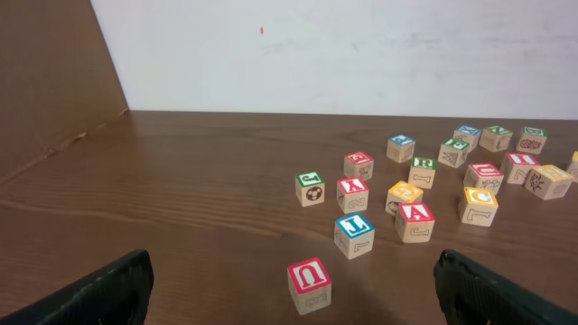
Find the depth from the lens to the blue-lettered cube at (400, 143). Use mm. 430 mm
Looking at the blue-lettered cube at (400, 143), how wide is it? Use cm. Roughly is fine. 4 cm
